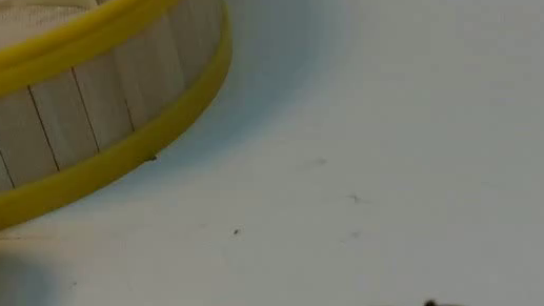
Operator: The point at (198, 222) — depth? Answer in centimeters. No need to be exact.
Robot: 39 centimeters.
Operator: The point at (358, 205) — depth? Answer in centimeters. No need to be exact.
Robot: 38 centimeters.
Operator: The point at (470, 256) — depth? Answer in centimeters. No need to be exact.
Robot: 35 centimeters.
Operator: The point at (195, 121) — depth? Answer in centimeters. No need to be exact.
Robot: 45 centimeters.
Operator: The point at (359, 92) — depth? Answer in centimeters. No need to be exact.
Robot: 45 centimeters.
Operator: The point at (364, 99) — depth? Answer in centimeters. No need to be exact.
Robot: 44 centimeters.
